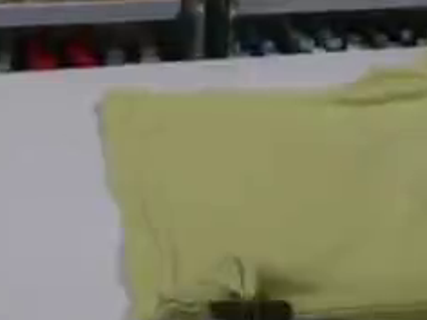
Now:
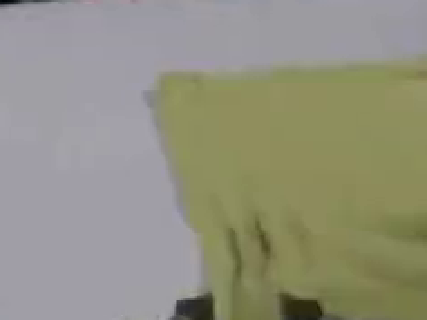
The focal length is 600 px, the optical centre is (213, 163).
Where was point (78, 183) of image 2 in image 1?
[0, 308]
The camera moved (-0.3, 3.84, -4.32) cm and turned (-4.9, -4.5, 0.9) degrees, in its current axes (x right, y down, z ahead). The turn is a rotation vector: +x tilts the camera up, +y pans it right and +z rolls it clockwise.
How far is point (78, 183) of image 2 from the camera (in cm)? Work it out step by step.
Same point in image 1: (0, 308)
Lens distortion: small
With the camera's turn undone = (0, 308) rotated by (4.9, 4.5, -0.9) degrees = (57, 255)
Shift in y = 255 - 183 = 72 px
Pixels from centre = 255 - 163 = 92 px
Depth = (focal length * move down - pixels from centre * move ahead) / shift = (600 * 3.84 - 92 * (-4.32)) / 72 = (2304 - (-397.44)) / 72 = 2701.44 / 72 = 37.5 cm
